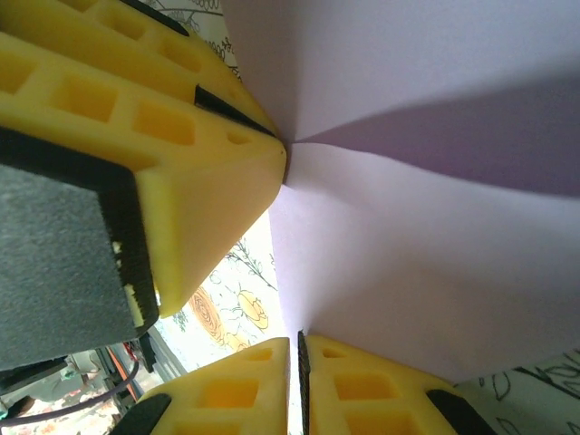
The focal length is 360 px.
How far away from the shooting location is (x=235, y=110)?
7.4 centimetres

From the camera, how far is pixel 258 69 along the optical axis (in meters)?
0.079

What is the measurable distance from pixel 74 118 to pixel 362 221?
0.169 ft

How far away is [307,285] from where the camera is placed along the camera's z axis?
94mm

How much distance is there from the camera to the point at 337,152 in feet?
0.229

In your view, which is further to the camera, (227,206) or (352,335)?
(352,335)

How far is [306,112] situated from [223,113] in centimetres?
1.7

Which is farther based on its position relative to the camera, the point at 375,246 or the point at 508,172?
the point at 375,246

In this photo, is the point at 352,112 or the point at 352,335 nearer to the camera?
the point at 352,112

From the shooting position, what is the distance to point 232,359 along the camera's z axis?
0.076m

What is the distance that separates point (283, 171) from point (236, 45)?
31 millimetres

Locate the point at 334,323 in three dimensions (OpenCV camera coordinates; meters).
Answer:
(0.011, 0.027, 0.090)

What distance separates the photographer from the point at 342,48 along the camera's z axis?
60 mm

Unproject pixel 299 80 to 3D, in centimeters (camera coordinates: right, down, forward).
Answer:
(0.1, -2.7, 7.0)

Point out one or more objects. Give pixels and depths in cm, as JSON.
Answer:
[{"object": "sheet", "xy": [435, 227], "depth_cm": 5.9}]

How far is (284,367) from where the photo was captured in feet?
0.237

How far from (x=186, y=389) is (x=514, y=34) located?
0.074 meters

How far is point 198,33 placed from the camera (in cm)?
9.1
